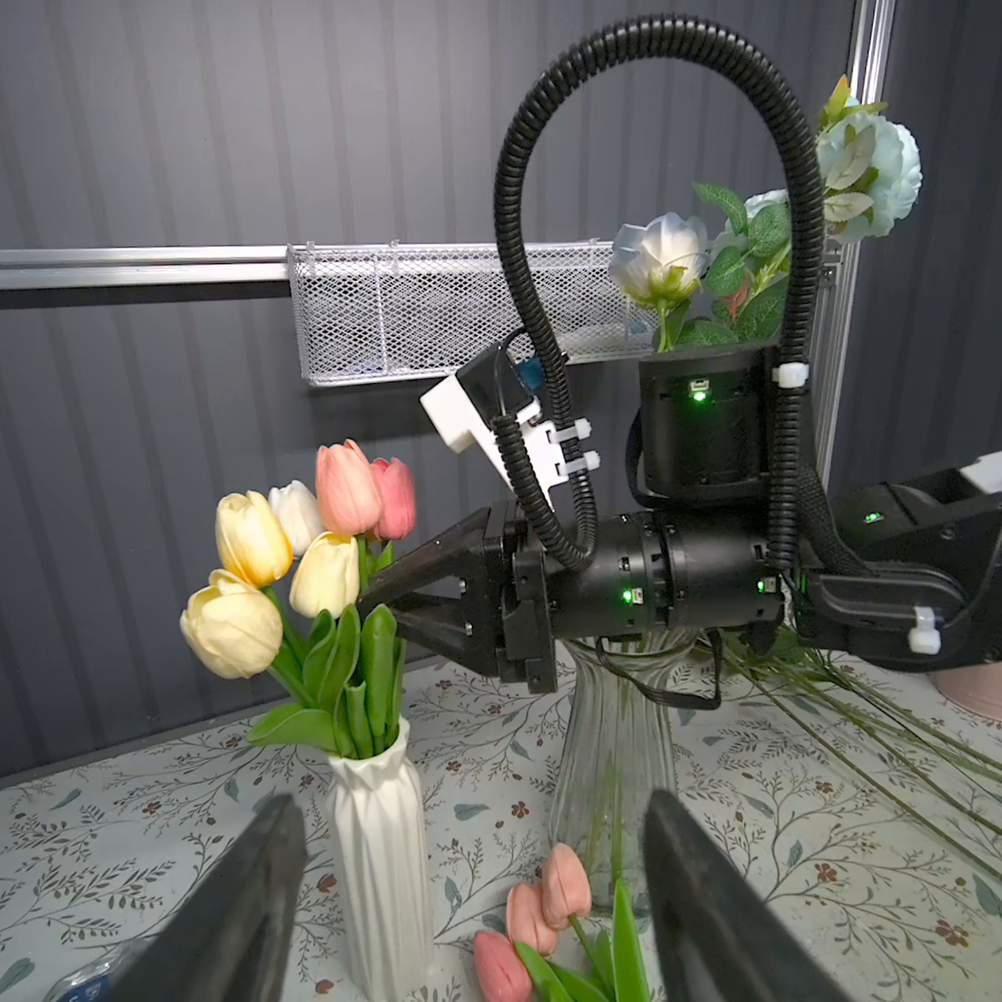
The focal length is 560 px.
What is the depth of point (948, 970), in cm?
37.3
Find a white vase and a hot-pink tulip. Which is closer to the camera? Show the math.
White vase: at (376, 798), depth ≈ 33.1 cm
Hot-pink tulip: at (392, 478), depth ≈ 29.5 cm
Depths: 29.5 < 33.1
Answer: hot-pink tulip
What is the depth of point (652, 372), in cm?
23.6
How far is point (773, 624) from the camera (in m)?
0.260
